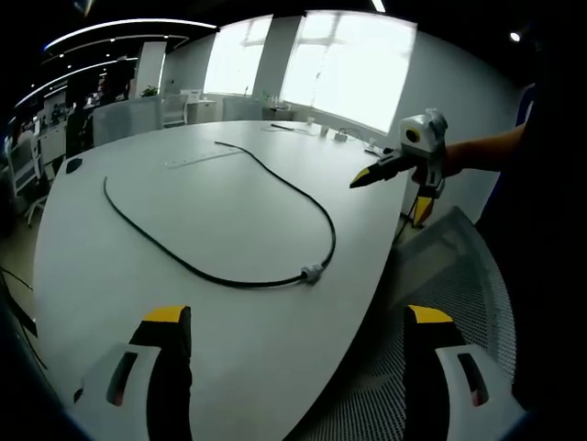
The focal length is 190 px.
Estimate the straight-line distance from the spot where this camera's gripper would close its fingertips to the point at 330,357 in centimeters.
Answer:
12.7

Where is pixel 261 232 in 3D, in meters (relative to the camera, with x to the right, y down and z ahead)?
(-0.062, 0.019, 0.338)

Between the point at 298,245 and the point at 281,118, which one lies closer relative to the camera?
the point at 298,245

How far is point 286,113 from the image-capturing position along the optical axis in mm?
2577

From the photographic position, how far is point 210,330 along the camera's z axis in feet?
0.589

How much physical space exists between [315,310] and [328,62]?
3059 mm

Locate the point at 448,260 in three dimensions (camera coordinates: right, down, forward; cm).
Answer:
(24.9, 6.3, 24.2)

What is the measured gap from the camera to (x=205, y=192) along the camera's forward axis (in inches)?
15.74

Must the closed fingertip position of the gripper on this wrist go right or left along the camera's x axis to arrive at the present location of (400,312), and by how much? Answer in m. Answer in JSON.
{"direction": "right", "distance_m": 0.153}

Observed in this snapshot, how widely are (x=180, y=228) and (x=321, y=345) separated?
0.938ft

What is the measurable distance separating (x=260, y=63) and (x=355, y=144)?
2705 millimetres

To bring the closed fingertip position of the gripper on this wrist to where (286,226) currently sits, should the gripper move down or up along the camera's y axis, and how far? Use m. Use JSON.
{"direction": "up", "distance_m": 0.050}

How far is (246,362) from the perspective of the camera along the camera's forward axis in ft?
0.530

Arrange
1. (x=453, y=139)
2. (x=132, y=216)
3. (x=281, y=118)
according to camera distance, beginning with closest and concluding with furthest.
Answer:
(x=132, y=216), (x=453, y=139), (x=281, y=118)

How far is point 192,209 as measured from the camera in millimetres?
342

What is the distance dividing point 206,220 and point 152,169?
309 mm

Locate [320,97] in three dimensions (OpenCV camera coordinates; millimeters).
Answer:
(342, -1813, 2407)

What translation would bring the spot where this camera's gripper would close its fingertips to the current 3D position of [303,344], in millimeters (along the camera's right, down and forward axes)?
(3, 85, 79)

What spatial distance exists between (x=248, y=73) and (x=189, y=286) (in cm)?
393.9

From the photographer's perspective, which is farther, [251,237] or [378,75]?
[378,75]

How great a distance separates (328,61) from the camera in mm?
2053

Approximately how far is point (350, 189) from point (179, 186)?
0.498 metres

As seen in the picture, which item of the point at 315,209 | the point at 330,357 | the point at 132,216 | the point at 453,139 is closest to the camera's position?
the point at 330,357

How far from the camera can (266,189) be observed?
1.537ft

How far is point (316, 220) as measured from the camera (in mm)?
410

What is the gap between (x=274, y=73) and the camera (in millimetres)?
2555
